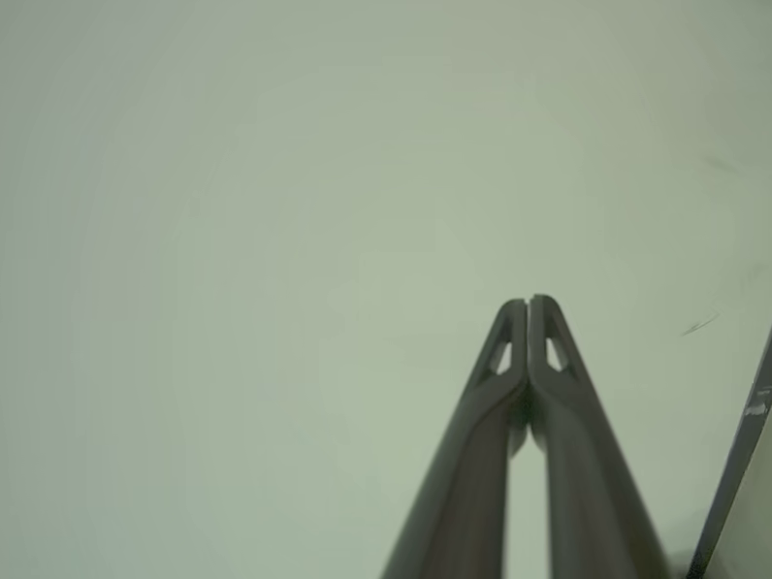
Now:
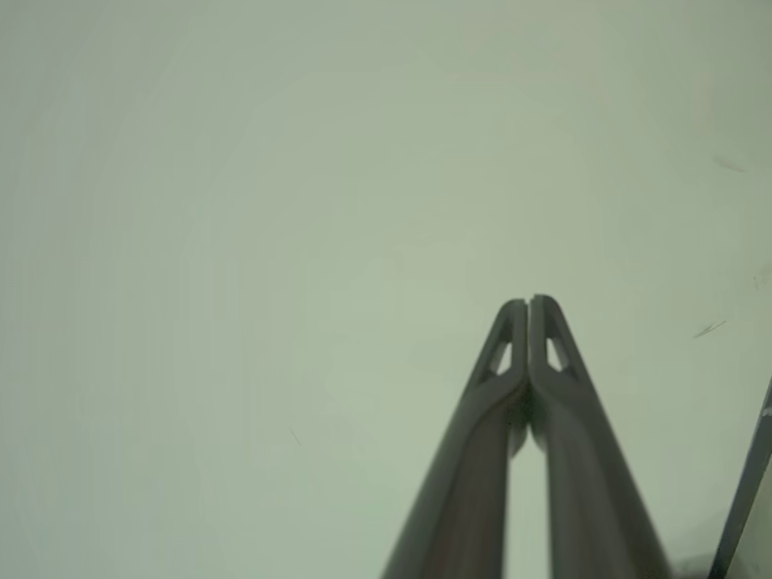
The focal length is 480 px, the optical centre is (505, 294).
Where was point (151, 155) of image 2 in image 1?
[140, 136]
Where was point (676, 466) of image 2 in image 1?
[659, 463]
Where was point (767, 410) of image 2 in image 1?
[750, 409]
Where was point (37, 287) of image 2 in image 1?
[19, 267]
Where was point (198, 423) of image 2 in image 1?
[181, 409]
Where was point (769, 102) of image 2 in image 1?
[761, 103]
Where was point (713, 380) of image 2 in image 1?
[698, 378]
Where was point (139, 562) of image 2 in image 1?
[118, 548]
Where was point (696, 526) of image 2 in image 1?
[678, 523]
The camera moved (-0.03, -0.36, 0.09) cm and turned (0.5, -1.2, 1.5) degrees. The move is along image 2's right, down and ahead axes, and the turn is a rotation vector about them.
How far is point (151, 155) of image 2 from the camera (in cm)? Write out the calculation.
Match in image 1: (140, 136)
Lens distortion: too large to triangulate
Depth ≈ 48.9 cm
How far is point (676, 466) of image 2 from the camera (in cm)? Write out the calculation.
Match in image 1: (659, 463)
Lens distortion: small
With the camera's turn undone = (659, 463) rotated by (-0.5, 1.2, -1.5) degrees = (675, 465)
Shift in x = 675 - 676 = -1 px, too small to triangulate
Depth ≈ 91.8 cm
